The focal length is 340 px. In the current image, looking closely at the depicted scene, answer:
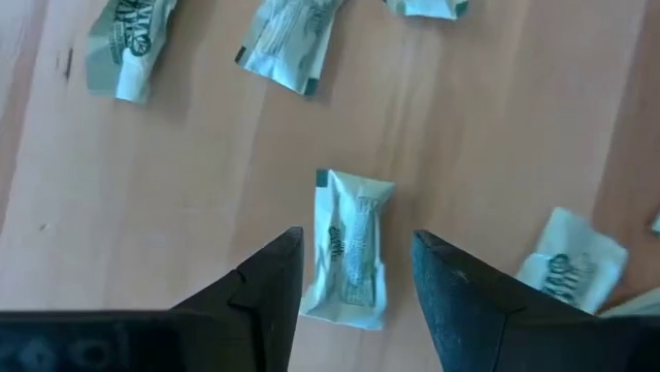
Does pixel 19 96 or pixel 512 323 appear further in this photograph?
pixel 19 96

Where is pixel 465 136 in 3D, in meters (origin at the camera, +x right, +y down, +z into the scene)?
(0.051, -0.020, 0.128)

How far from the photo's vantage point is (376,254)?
0.414 ft

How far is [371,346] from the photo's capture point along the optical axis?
0.129 meters

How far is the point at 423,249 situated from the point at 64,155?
13.7 centimetres

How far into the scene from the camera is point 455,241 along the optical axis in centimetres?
12.8

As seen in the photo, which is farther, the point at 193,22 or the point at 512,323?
the point at 193,22

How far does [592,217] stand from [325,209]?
0.339 ft

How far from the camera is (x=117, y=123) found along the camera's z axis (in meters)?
0.128

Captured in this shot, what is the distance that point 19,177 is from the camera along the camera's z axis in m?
0.128

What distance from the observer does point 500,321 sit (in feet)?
0.201

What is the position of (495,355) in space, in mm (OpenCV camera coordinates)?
(31, 32, 63)

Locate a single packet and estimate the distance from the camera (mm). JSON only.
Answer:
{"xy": [352, 248], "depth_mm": 126}

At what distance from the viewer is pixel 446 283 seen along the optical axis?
8.2 centimetres

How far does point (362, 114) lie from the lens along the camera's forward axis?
0.128 m

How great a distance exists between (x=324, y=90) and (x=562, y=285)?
0.115 meters

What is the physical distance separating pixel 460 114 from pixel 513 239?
52 millimetres
